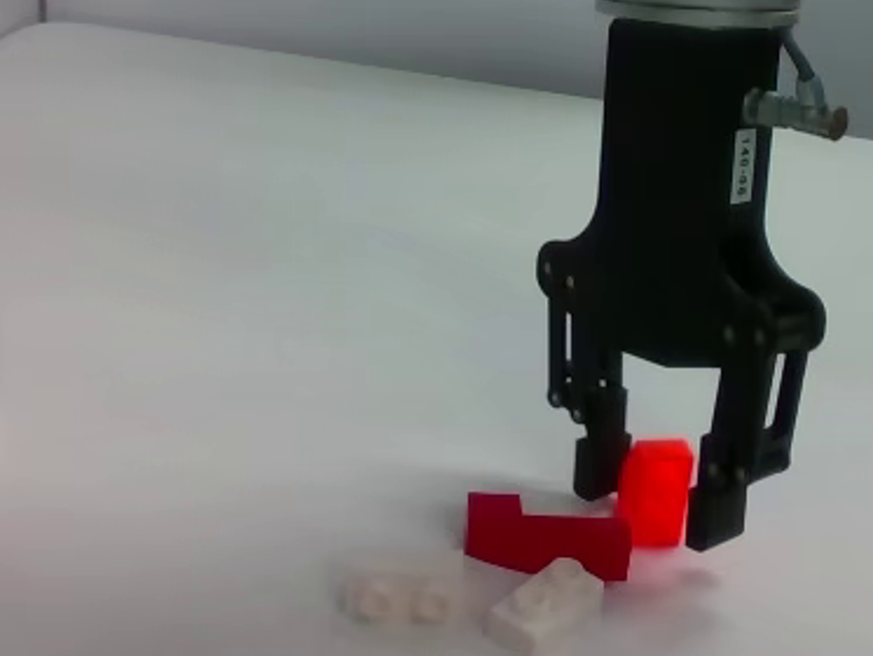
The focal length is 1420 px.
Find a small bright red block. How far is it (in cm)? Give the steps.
Pixel: (656, 490)
Edge pixels: (656, 439), (656, 549)
Size in the image = 549 - 439 = 110 px
True size ≈ 3.4 cm
Distance = focal length · true size / size in the image = 1420 · 3.4 / 110 = 43.9 cm
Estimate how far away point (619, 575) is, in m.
0.407
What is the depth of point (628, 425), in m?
0.489
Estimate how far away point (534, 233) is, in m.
0.627
